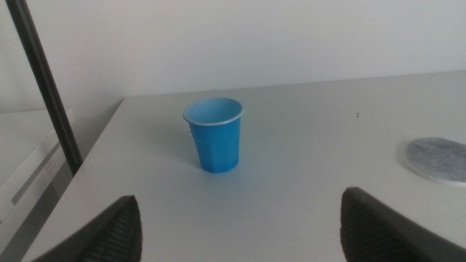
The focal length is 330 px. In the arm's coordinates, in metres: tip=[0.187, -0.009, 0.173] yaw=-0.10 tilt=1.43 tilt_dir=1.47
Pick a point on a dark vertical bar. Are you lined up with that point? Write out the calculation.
Dark vertical bar: at (44, 80)
Where the gripper would land if lowered vertically: below the image
Error right in the image: about -0.239 m
Error up in the image: about 0.302 m
Image right, in the arm's axes = (cos(yaw), sin(yaw)) = (cos(-0.10), sin(-0.10)) = (0.995, -0.100)
Image up, in the arm's axes = (-sin(yaw), cos(yaw)) = (0.100, 0.995)
Move = error right * image right + error up * image up = -0.239 * (0.995, -0.100) + 0.302 * (0.100, 0.995) = (-0.208, 0.324) m
Goal = tip + move = (0.187, -0.009) + (-0.208, 0.324) = (-0.021, 0.315) m
Distance to move = sqrt((-0.208)^2 + 0.324^2) = 0.385 m
Lined up (within 0.02 m)? 0.385 >= 0.02, so no
